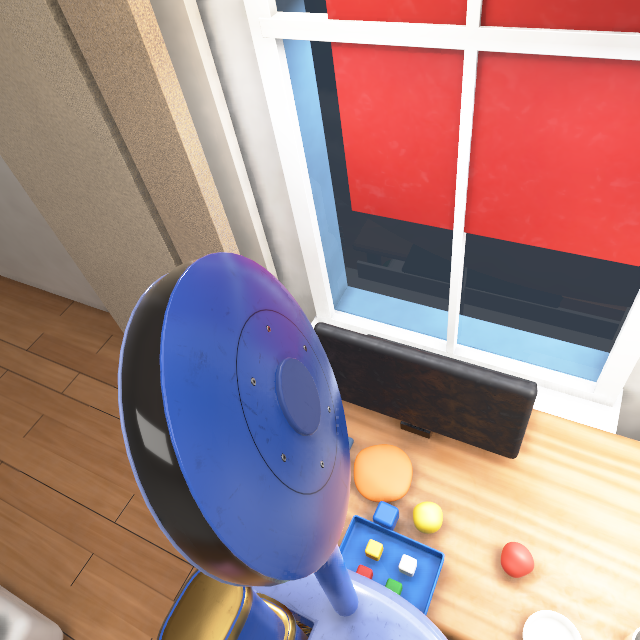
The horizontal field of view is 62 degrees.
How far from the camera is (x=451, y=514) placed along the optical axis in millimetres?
1243

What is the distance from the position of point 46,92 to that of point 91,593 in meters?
1.74

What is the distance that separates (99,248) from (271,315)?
1.70 m

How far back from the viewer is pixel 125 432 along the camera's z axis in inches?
13.83

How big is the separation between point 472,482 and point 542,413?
27.3cm

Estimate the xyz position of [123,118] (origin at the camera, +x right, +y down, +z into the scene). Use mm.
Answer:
(-501, -514, 1347)

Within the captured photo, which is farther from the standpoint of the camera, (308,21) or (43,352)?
(43,352)

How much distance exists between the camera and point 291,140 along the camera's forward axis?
4.324 ft

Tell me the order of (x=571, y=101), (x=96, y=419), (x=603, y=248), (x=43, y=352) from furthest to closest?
(x=43, y=352), (x=96, y=419), (x=603, y=248), (x=571, y=101)

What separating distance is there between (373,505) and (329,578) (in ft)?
1.60

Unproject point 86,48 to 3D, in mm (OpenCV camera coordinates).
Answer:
(-540, -628, 1222)

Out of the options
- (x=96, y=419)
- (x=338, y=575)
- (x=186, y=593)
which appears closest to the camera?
(x=186, y=593)

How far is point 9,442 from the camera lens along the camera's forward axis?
248.4cm

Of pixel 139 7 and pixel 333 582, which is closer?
pixel 333 582

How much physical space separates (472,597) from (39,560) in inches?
69.91

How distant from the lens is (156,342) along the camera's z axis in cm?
35.9

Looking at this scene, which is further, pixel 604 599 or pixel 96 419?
pixel 96 419

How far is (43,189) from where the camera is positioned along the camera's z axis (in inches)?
71.34

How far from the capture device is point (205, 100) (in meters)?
1.37

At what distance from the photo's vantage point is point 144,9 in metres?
1.11

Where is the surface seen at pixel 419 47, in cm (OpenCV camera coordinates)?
(19.0, -52.1, 100.9)

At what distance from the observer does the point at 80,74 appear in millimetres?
1297

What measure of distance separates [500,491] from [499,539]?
0.370ft
